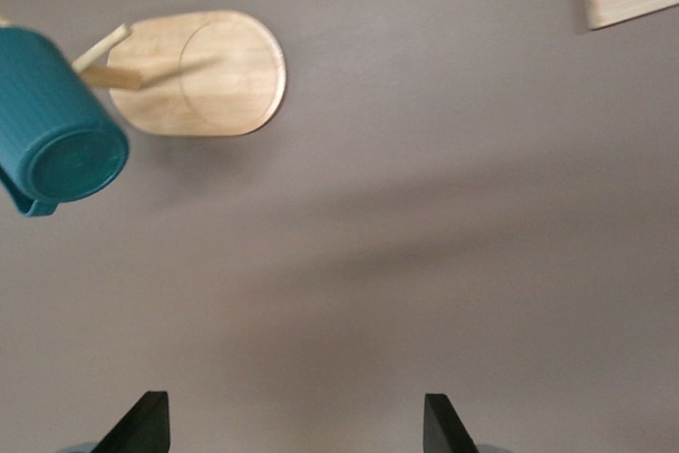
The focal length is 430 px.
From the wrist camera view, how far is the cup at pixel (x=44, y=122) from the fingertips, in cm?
23.6
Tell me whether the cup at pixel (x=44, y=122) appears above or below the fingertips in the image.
above
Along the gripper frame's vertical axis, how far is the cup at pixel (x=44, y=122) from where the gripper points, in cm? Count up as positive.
12.5
